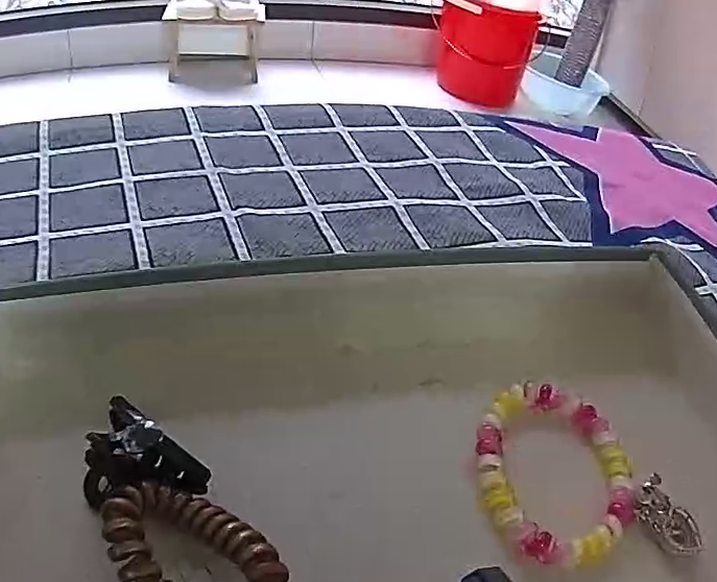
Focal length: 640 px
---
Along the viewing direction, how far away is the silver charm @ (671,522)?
Around 201 millimetres.

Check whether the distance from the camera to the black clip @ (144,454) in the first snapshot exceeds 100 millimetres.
Yes.

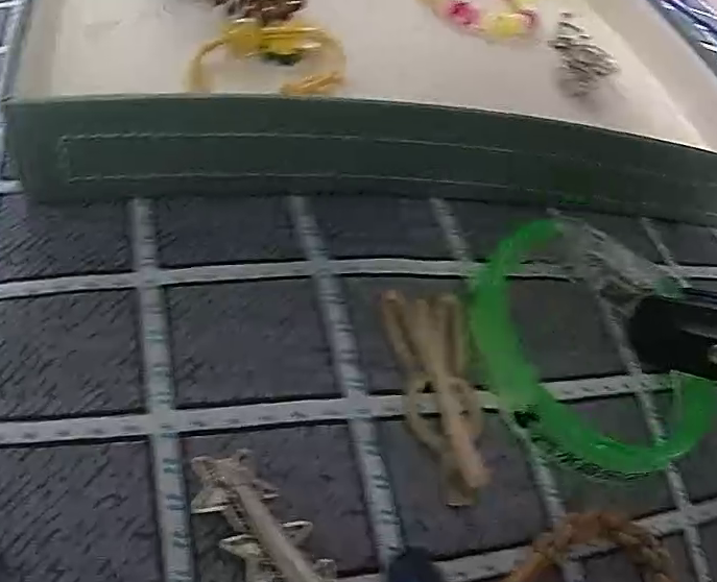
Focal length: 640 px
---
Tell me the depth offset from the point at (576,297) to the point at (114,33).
Around 28 millimetres.

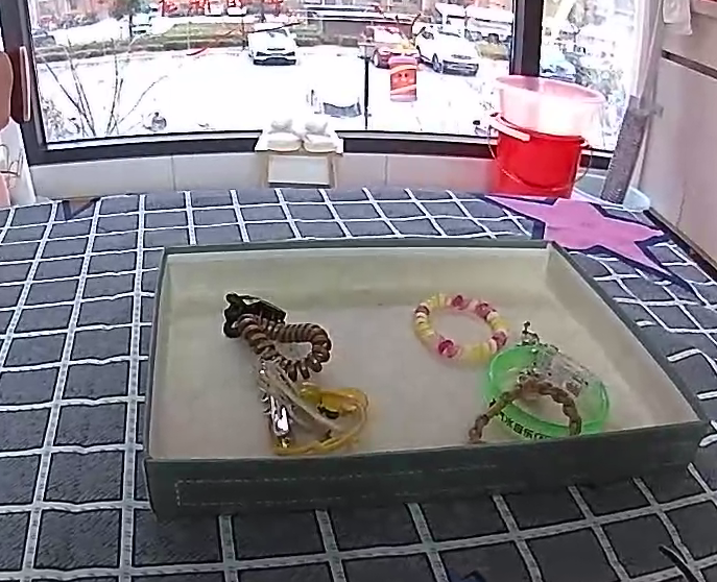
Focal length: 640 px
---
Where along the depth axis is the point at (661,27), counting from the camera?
Around 1991 millimetres.

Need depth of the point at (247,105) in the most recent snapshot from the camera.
Around 2091 millimetres.

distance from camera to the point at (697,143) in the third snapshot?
Around 1928 millimetres.

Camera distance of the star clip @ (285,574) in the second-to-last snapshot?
Around 111 millimetres.

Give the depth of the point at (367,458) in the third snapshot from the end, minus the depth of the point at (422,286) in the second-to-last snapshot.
34 millimetres.

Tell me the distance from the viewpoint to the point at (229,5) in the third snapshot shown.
Around 1933 millimetres.

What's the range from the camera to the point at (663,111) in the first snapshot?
Around 1806 millimetres.

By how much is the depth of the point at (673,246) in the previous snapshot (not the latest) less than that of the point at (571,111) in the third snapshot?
1703 millimetres.

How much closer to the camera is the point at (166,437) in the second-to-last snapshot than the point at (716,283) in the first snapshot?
215 millimetres.

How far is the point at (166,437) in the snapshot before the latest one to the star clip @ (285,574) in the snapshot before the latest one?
Around 39 millimetres.

